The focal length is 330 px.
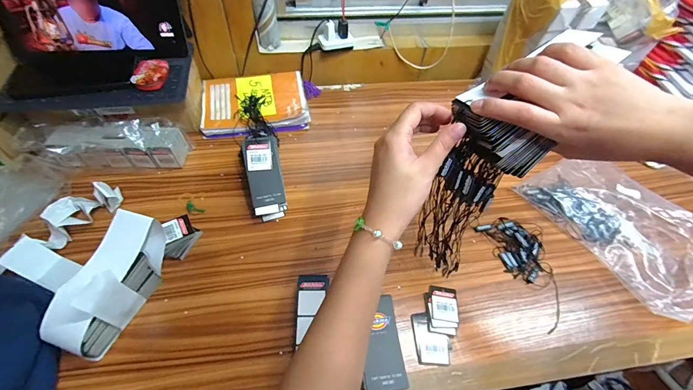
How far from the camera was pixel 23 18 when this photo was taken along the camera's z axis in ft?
1.652

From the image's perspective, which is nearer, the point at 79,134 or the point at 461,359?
the point at 461,359

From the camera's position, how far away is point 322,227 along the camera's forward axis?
52.2 cm

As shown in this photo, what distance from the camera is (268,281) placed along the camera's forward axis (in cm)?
46.4

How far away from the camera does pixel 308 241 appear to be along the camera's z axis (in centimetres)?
50.7

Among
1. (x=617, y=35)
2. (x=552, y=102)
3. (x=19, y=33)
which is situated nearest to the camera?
(x=552, y=102)

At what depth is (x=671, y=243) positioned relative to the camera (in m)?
0.508

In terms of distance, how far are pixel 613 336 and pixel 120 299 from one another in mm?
643

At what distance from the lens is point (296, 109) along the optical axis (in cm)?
64.5

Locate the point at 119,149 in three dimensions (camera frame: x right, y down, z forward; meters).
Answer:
(-0.365, -0.074, 0.524)

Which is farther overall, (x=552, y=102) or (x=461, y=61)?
(x=461, y=61)

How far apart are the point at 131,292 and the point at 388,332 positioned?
1.065 feet

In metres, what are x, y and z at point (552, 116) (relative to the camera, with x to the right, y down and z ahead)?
(0.163, -0.063, 0.260)

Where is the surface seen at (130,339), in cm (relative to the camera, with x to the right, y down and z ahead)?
(-27.5, 18.4, 41.7)

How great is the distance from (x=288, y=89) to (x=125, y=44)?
0.288 m

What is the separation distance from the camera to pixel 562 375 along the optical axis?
0.422m

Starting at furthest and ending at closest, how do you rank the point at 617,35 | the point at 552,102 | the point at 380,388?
the point at 617,35 → the point at 380,388 → the point at 552,102

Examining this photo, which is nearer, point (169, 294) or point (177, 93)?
point (169, 294)

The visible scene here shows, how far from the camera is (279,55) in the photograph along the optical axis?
67.9cm

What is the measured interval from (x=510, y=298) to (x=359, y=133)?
381 mm

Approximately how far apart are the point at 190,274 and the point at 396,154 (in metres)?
0.352

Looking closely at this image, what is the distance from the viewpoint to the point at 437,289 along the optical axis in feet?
1.549

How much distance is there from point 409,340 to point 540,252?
257mm
